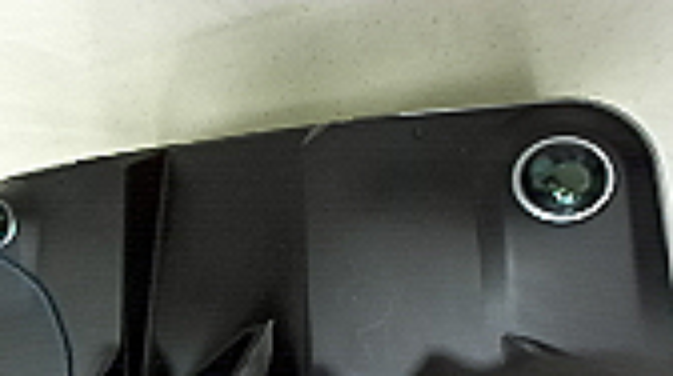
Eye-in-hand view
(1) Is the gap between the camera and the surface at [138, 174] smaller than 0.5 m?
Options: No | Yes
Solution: Yes
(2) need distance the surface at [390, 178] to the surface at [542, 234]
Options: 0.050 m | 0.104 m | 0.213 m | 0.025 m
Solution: 0.104 m
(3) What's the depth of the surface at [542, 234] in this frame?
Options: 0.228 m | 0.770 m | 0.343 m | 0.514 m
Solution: 0.228 m
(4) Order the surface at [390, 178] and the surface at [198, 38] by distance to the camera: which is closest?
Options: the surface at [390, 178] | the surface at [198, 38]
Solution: the surface at [390, 178]
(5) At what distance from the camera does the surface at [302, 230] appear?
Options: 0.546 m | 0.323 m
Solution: 0.323 m
